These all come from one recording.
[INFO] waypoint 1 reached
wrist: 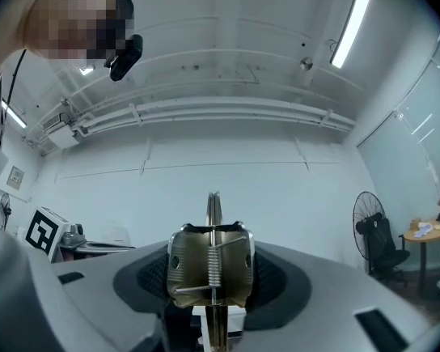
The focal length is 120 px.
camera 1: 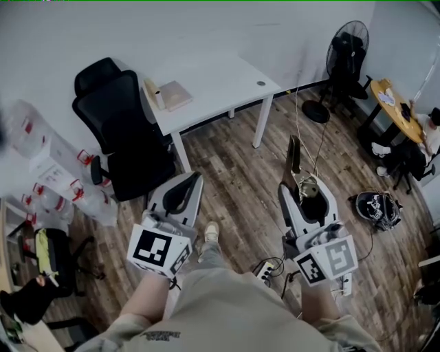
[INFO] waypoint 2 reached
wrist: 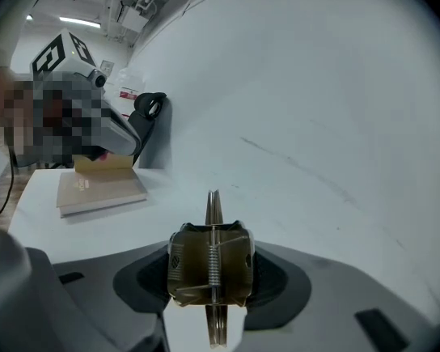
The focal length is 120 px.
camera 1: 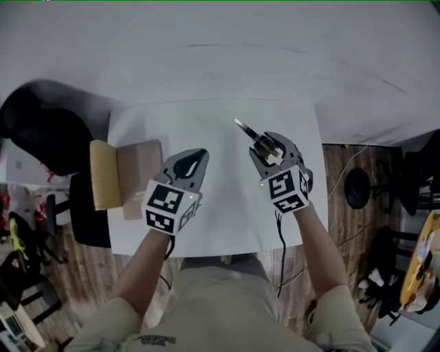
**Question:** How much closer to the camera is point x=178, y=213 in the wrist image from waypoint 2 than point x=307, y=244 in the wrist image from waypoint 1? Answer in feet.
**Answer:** 2.8

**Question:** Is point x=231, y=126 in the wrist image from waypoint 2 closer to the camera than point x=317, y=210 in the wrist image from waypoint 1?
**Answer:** Yes.

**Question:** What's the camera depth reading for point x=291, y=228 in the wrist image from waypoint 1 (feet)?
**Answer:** 4.5

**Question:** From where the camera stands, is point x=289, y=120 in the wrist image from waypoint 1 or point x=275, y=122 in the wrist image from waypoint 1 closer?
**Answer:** point x=289, y=120 in the wrist image from waypoint 1

